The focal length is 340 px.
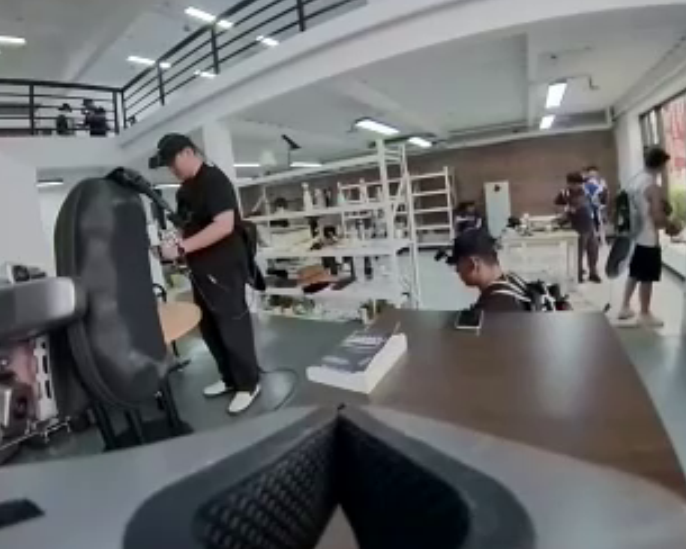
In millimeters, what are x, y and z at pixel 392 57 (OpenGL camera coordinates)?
(409, 1759, -2431)

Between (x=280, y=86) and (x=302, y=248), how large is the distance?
1.695 m

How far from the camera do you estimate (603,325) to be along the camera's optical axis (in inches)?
36.44

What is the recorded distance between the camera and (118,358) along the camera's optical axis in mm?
176

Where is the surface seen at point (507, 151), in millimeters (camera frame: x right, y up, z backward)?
(2848, 2083, -5308)

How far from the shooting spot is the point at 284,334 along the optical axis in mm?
3570

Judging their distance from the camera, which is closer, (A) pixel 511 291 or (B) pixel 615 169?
(A) pixel 511 291

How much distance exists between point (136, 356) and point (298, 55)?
128.52 inches

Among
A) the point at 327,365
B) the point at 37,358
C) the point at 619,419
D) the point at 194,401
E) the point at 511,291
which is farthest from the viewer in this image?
the point at 194,401

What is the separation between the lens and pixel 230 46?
3.542m

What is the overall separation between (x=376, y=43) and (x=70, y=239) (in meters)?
2.953

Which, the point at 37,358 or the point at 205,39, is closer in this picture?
the point at 37,358

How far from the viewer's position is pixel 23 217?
104.54 inches

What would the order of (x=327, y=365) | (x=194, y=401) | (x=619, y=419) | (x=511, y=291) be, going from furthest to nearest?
(x=194, y=401)
(x=511, y=291)
(x=327, y=365)
(x=619, y=419)

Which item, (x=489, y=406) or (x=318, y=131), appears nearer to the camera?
(x=489, y=406)

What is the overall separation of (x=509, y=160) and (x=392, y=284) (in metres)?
3.704

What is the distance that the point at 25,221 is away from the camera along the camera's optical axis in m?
2.676

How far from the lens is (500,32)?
2.017 metres

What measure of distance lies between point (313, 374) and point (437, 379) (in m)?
0.318

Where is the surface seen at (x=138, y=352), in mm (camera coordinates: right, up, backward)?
(-124, -49, -187)

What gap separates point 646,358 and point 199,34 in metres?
5.884

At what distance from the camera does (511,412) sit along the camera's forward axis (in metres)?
0.644

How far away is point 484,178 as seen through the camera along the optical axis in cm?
549.4
